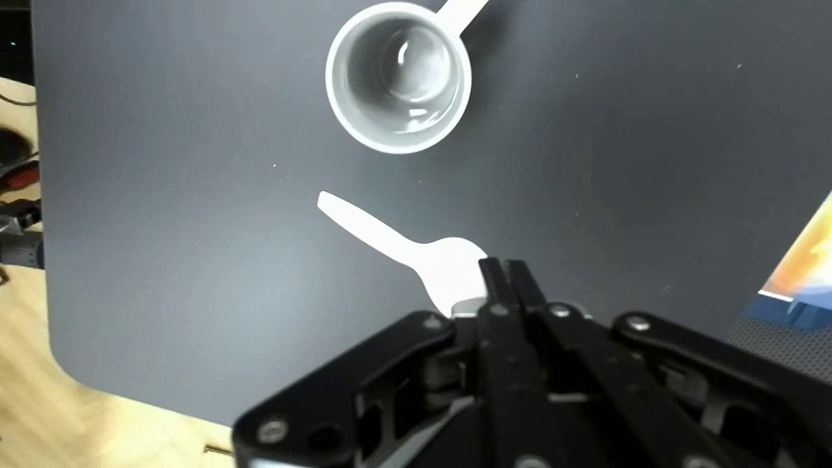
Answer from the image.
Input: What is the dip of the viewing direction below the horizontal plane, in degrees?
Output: 65 deg
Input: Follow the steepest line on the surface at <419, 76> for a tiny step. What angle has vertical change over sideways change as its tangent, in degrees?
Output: 2 deg
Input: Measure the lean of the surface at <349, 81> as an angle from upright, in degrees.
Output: 4 deg
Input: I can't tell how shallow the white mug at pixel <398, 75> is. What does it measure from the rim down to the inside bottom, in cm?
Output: 12.5 centimetres
